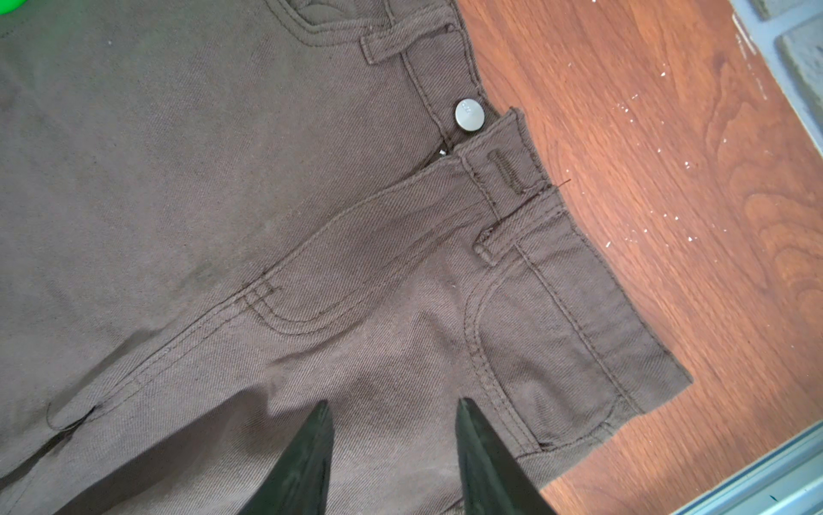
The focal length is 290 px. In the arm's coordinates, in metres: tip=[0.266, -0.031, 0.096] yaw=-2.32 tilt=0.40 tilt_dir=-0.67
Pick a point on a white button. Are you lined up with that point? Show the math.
White button: pixel (470, 115)
Going straight down, the gripper lands at: (407, 341)
Gap right in the image ≈ 0.034 m
Gap up in the image ≈ 0.118 m
Image right, in the arm's axes = (cos(yaw), sin(yaw)) = (cos(-2.32), sin(-2.32)) = (-0.681, -0.732)
Image up, in the arm's axes = (-sin(yaw), cos(yaw)) = (0.732, -0.681)
Move = gap right × image right + gap up × image up = 0.034 × (-0.681, -0.732) + 0.118 × (0.732, -0.681) = (0.063, -0.105) m
New position = tip + move = (0.266, -0.031) + (0.063, -0.105) = (0.329, -0.136) m
Distance to move = √(0.063² + (-0.105)²) = 0.122 m
Lined up (within 0.02 m)? 0.122 ≥ 0.02, so no
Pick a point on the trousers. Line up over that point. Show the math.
Trousers: pixel (270, 242)
Going straight down, the gripper lands at: (407, 341)
Gap right in the image ≈ -0.079 m
Gap up in the image ≈ 0.052 m
Image right, in the arm's axes = (cos(yaw), sin(yaw)) = (cos(-2.32), sin(-2.32)) = (-0.681, -0.732)
Image up, in the arm's axes = (-sin(yaw), cos(yaw)) = (0.732, -0.681)
Move = gap right × image right + gap up × image up = -0.079 × (-0.681, -0.732) + 0.052 × (0.732, -0.681) = (0.092, 0.022) m
New position = tip + move = (0.266, -0.031) + (0.092, 0.022) = (0.358, -0.009) m
Distance to move = √(0.092² + 0.022²) = 0.095 m
Already lined up (within 0.02 m)? 0.095 ≥ 0.02, so no
